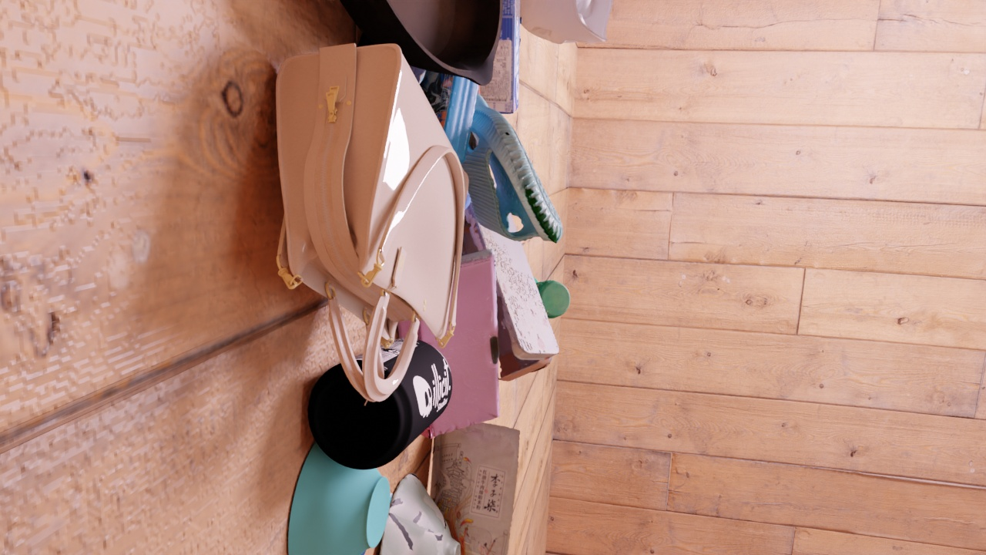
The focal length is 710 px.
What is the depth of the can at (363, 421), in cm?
56.9
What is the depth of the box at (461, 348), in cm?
74.3
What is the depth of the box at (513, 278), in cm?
81.8
